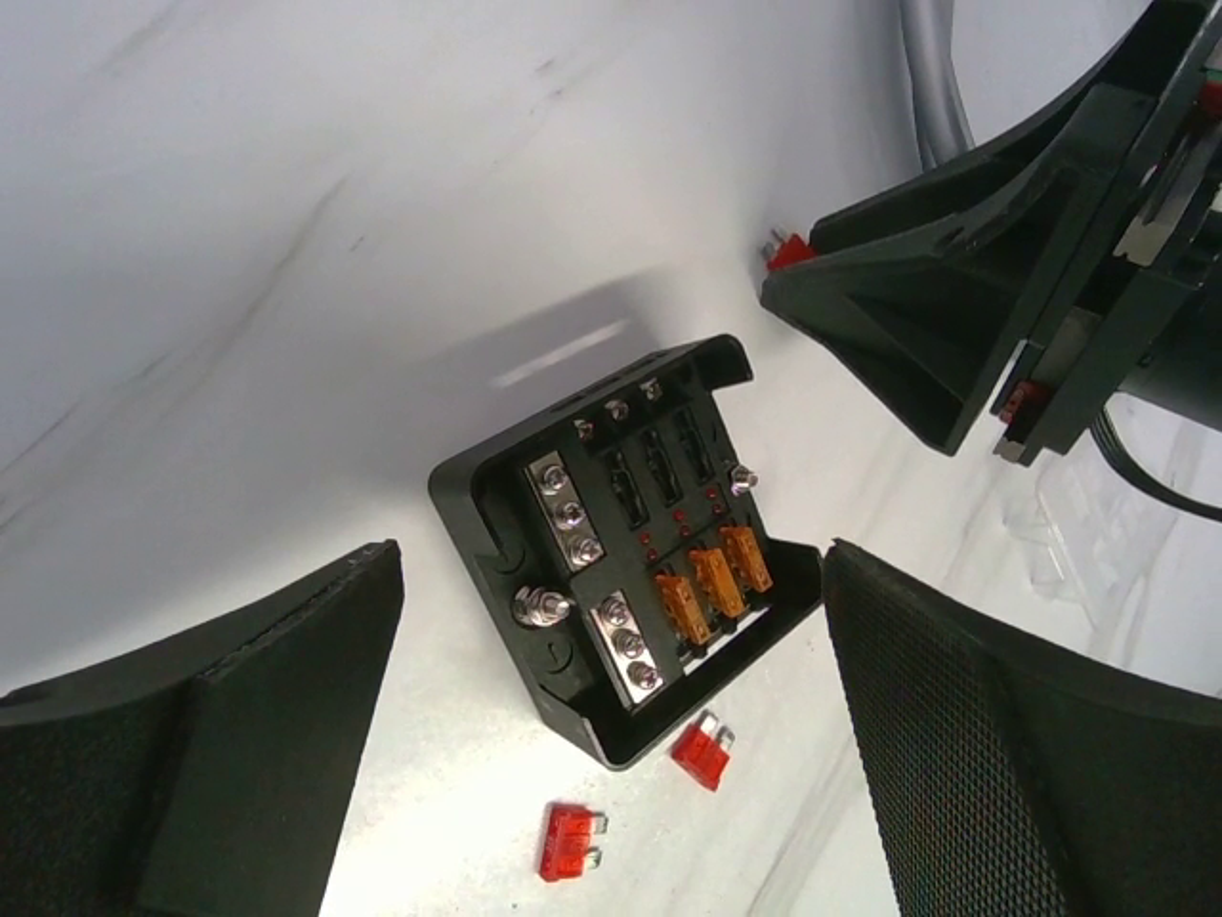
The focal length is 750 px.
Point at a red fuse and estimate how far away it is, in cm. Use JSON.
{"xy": [569, 851], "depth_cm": 21.0}
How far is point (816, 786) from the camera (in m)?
0.264
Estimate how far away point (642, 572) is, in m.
0.196
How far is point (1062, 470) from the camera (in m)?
0.348
